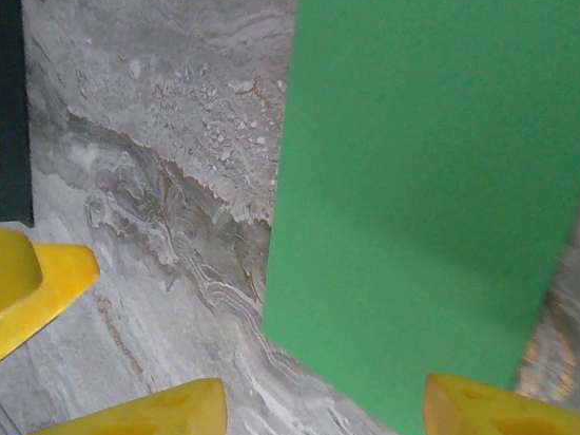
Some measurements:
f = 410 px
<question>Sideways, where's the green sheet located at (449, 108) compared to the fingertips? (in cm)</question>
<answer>3.5 cm right</answer>
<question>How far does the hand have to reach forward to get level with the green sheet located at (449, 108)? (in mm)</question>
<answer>51 mm</answer>
